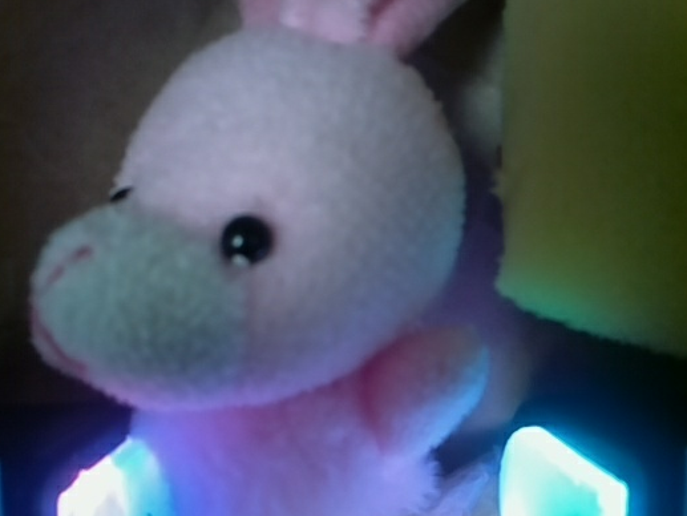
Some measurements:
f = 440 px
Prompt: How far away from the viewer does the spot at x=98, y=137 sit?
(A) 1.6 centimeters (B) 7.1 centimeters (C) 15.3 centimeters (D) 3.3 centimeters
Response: B

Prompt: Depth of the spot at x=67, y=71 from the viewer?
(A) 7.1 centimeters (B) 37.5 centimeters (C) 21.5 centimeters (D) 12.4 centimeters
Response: A

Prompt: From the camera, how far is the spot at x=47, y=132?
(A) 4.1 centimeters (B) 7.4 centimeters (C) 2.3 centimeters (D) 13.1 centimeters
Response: B

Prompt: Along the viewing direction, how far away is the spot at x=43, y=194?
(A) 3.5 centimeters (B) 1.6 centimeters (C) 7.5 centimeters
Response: C

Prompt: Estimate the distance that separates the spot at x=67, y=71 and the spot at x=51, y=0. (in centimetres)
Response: 1.3 centimeters

